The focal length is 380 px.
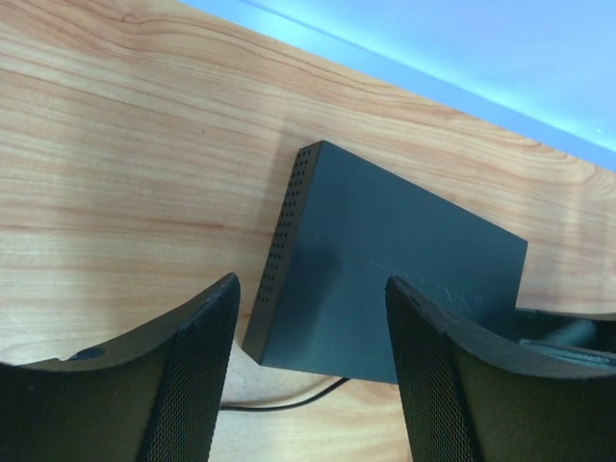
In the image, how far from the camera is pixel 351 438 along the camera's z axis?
0.21 metres

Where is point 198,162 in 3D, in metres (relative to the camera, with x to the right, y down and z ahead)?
(-0.050, -0.031, 0.163)

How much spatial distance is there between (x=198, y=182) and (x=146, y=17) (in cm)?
6.9

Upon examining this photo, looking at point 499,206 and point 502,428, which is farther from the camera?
point 499,206

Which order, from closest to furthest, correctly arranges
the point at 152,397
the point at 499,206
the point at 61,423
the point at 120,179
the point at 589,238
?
the point at 61,423 → the point at 152,397 → the point at 120,179 → the point at 499,206 → the point at 589,238

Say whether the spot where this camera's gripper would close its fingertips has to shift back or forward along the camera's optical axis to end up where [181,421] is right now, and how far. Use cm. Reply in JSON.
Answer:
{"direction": "back", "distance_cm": 6.2}

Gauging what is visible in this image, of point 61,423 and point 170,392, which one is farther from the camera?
point 170,392

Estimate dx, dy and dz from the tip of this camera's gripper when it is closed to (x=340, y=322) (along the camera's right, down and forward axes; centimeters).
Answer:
(1.3, 2.0, 2.0)

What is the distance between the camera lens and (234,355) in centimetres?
17.3

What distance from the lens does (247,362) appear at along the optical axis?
0.577 feet

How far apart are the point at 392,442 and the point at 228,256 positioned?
14.9 cm

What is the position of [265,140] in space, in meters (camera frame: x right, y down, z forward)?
(-0.023, -0.044, 0.178)

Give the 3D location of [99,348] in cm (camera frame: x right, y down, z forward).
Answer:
(-4.5, 2.4, 7.8)

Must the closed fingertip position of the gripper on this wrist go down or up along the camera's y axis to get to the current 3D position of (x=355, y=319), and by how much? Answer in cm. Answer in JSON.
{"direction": "down", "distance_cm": 1.9}

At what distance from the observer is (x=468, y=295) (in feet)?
0.69

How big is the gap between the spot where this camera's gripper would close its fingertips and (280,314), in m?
0.02

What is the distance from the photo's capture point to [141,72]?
15.1cm

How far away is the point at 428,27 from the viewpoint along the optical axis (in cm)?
19.4

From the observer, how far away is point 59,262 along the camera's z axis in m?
0.14

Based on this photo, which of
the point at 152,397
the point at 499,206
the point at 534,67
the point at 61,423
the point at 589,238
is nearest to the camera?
the point at 61,423

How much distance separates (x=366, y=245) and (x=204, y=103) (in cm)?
9.7

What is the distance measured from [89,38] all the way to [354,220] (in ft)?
0.42

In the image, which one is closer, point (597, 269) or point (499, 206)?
point (499, 206)

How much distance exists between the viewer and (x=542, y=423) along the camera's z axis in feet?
0.17

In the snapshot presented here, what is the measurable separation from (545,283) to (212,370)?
27.8cm

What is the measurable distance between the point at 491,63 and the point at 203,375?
0.23 meters

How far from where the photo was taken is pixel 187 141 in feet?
0.53
